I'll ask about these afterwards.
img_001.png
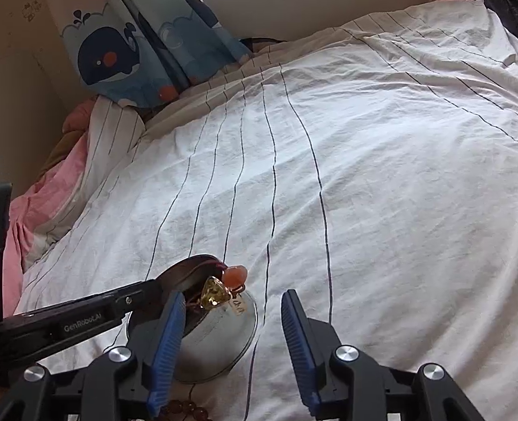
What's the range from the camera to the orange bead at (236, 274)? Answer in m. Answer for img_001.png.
0.198

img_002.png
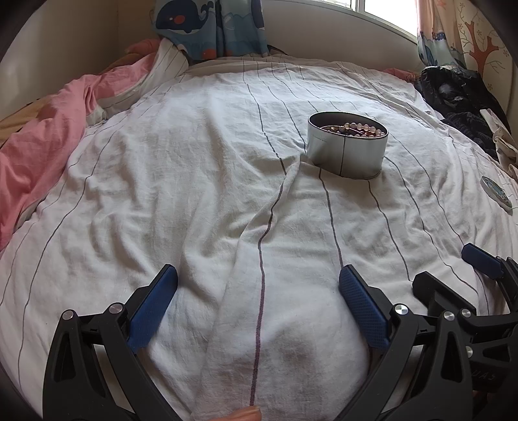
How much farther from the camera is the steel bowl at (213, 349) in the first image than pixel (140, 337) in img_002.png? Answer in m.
0.128

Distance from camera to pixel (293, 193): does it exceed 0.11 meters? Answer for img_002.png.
yep

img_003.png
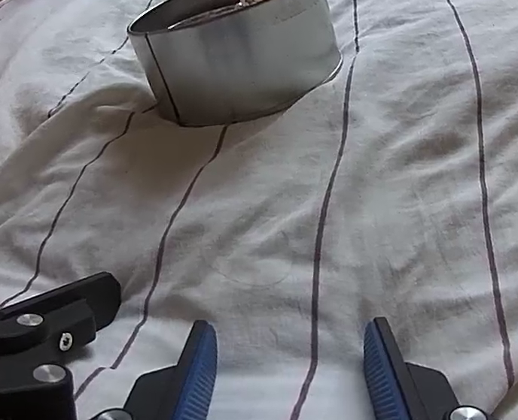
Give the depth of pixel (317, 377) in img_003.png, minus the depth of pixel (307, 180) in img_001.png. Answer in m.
-0.217

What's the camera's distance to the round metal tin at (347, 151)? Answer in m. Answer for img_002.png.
0.179

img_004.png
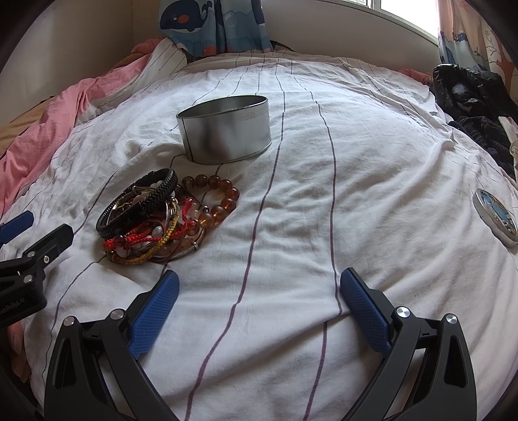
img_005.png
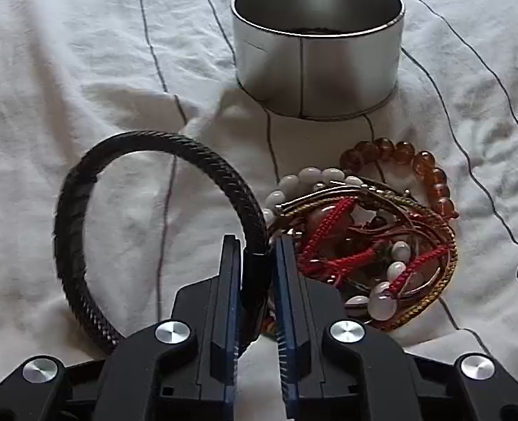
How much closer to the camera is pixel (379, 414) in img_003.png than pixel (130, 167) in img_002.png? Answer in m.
0.092

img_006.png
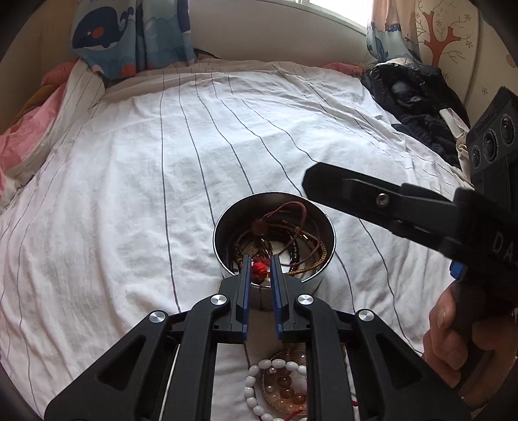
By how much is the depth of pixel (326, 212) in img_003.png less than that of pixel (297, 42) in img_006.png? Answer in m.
0.610

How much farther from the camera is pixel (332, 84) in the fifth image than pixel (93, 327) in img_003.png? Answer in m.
0.076

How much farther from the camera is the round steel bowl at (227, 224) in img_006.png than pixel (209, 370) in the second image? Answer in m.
0.105

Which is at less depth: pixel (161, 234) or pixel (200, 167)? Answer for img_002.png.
pixel (161, 234)

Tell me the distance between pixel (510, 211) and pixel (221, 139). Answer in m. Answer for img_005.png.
0.151

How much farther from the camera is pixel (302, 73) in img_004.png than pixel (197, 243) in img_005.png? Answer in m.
0.371

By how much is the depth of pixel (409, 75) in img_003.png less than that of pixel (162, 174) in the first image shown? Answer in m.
0.372

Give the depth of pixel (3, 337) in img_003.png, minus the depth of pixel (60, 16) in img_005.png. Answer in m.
-0.147

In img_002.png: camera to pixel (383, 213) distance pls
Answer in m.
0.156

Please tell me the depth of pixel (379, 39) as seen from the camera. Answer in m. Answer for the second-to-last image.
0.193

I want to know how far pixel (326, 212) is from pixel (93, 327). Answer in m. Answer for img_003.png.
0.081

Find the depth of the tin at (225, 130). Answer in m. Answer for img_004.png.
0.159

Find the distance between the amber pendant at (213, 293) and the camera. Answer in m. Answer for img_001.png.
0.189

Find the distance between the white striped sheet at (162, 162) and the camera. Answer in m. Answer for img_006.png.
0.259

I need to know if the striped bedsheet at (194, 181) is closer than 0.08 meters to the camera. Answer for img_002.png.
nope

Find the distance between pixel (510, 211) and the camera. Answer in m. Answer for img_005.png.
0.193

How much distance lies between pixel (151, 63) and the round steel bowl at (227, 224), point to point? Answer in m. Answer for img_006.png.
0.811

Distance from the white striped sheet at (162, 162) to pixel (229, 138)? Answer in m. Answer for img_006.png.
0.125

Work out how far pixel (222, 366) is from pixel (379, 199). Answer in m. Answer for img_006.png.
0.151

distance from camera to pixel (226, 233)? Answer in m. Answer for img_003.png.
0.150

